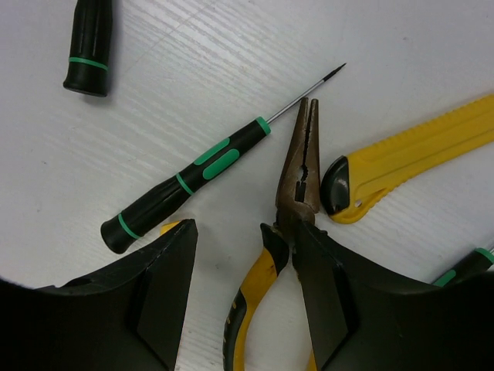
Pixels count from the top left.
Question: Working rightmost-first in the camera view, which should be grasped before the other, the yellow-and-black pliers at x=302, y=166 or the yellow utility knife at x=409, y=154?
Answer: the yellow utility knife

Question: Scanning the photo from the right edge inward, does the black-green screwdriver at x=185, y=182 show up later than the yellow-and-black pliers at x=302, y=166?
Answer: yes

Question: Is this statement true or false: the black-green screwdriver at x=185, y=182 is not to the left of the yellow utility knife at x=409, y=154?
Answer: false

